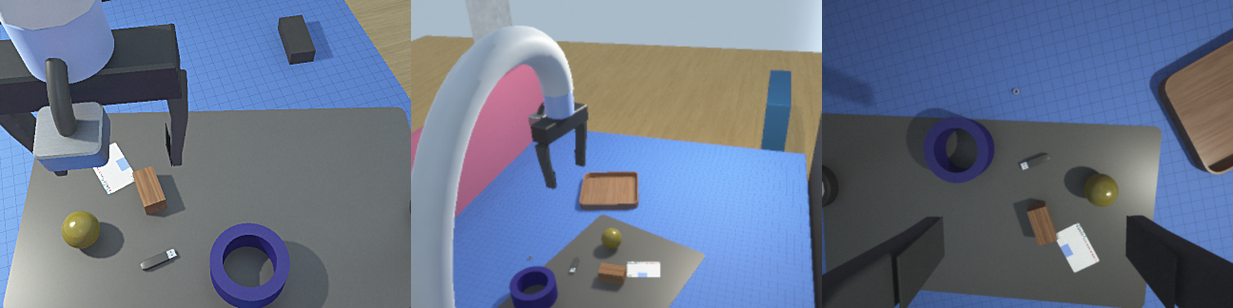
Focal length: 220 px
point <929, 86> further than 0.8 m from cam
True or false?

false

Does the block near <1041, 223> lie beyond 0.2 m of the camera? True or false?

true

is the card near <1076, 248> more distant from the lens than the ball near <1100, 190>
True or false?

true

